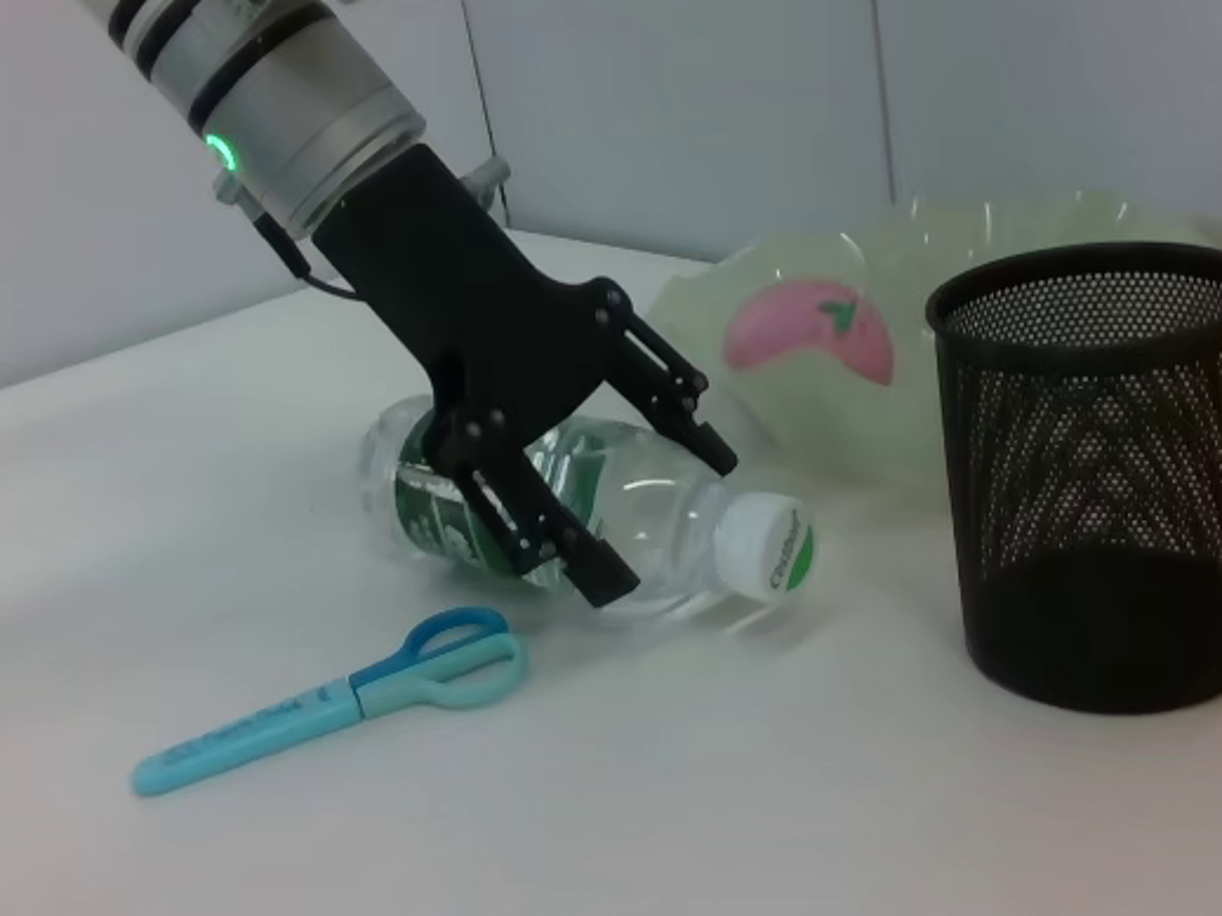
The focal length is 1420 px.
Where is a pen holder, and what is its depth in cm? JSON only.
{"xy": [1096, 363], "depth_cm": 34.1}
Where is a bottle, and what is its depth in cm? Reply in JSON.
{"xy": [693, 538], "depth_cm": 44.0}
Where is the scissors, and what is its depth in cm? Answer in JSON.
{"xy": [415, 674], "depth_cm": 44.8}
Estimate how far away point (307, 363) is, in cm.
81.5
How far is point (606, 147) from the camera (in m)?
0.909
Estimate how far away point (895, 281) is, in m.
0.652
